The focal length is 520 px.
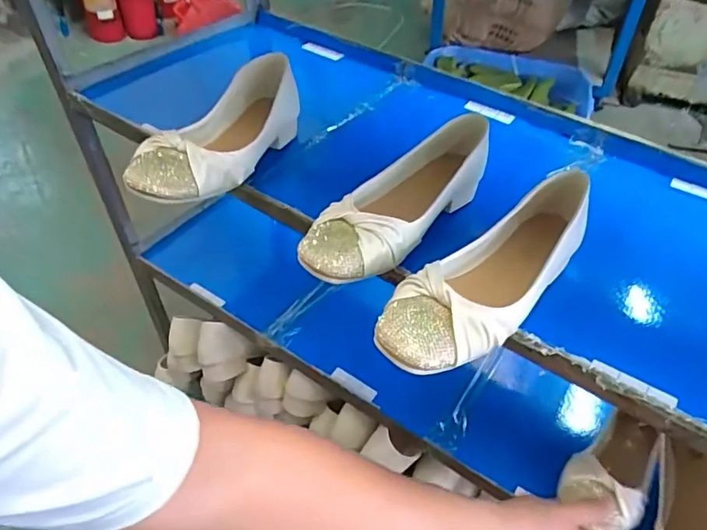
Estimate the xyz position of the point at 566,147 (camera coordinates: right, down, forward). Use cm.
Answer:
(27.4, -15.1, 64.4)

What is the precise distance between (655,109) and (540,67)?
456 millimetres

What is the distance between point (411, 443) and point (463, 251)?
36.1cm

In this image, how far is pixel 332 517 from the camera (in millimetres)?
369

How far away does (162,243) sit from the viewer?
3.020 feet

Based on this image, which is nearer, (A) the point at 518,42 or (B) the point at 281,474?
(B) the point at 281,474

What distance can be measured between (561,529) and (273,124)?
49.8cm

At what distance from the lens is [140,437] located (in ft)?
0.948

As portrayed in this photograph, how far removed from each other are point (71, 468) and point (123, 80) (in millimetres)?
641

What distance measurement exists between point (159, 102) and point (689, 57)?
1.796 meters

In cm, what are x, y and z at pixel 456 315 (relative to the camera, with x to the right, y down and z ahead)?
(7.5, 3.7, 37.0)

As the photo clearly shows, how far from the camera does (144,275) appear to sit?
880mm

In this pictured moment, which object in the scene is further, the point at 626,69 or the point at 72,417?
the point at 626,69

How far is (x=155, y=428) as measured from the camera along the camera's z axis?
297 mm

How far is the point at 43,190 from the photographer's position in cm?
158.5

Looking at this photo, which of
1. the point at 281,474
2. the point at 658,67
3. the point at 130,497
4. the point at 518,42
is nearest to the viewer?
the point at 130,497

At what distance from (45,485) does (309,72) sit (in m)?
0.732

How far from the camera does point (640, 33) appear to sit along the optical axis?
1.704 m

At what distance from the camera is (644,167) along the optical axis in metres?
0.605

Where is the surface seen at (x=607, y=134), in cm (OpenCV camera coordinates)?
(32.2, -16.5, 63.0)

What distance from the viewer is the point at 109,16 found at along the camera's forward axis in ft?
6.634

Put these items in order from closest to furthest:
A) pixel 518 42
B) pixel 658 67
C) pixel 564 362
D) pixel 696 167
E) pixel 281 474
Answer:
pixel 281 474 < pixel 564 362 < pixel 696 167 < pixel 658 67 < pixel 518 42

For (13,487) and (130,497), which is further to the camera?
(130,497)
